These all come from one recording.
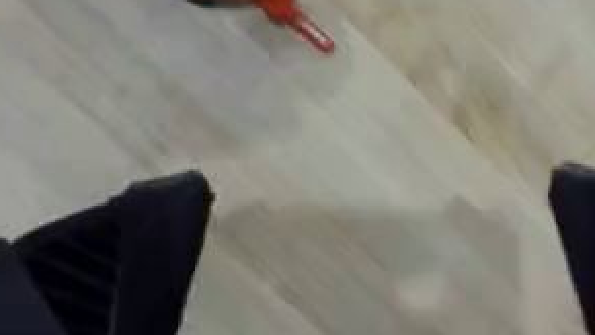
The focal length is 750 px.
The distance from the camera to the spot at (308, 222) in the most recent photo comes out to 41.4 cm.
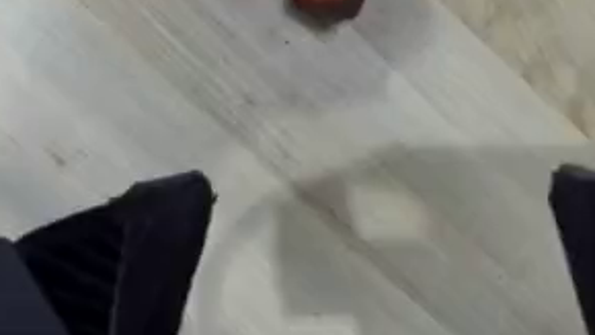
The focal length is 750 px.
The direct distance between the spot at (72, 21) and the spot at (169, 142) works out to 8.7 cm.
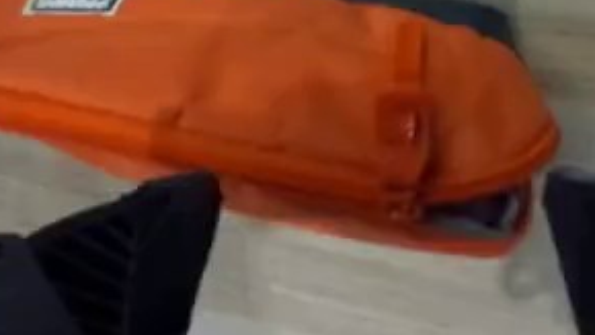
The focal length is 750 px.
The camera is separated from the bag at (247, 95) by 23.4 cm.
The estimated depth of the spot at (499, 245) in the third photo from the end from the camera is 42.6 cm.
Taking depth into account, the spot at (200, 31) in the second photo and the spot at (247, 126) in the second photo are 6.0 cm apart.
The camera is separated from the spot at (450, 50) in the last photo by 24.3 cm.
